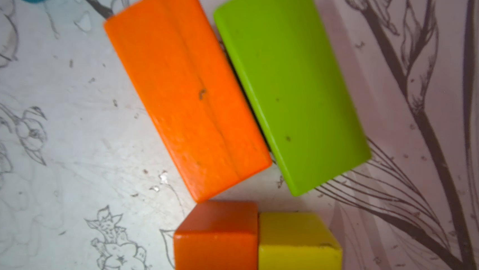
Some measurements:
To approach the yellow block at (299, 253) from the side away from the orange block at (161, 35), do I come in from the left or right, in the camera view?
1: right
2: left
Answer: 1
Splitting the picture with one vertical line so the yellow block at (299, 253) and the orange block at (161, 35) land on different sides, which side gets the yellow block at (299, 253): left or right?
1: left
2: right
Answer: 2
